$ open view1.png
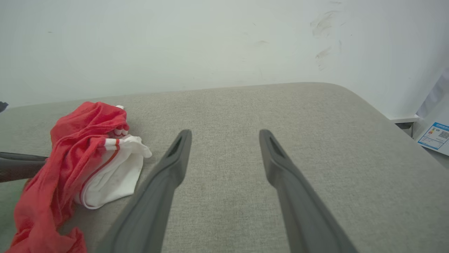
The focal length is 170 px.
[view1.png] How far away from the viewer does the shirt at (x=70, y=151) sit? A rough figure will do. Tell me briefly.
177 mm from the camera.
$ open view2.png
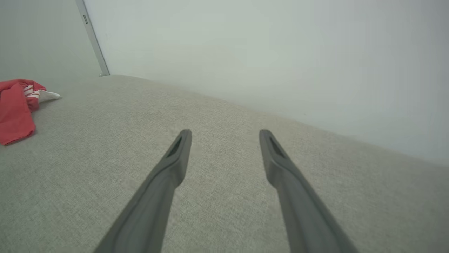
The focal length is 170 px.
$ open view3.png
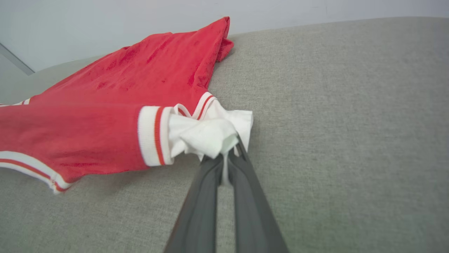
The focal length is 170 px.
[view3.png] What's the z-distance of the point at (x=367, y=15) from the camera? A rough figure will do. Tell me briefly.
382 mm from the camera.
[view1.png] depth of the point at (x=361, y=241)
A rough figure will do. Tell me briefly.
Around 160 mm.
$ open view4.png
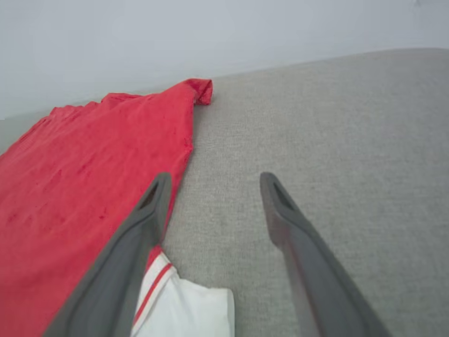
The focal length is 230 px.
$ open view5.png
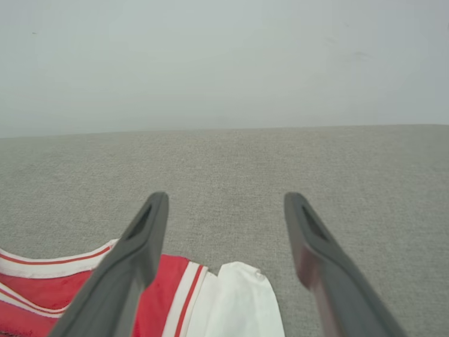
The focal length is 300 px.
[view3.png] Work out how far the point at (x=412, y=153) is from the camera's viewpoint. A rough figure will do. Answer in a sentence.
I'd estimate 124 mm.
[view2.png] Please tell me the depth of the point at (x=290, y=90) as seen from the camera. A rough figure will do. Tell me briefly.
Somewhere near 460 mm.
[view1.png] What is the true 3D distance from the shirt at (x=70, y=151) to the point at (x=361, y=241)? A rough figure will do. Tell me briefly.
Straight line: 311 mm.
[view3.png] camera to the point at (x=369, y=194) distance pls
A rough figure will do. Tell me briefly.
Somewhere near 115 mm.
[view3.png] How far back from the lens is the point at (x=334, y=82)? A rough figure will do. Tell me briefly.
Looks like 181 mm.
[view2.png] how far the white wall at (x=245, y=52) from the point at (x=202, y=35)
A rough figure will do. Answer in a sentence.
I get 150 mm.
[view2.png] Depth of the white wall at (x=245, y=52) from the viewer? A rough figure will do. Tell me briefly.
Depth: 474 mm.
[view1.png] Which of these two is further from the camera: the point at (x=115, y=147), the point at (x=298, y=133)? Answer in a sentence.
The point at (x=298, y=133), it's more distant.
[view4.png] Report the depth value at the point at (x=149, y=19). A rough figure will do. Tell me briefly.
Estimated at 471 mm.
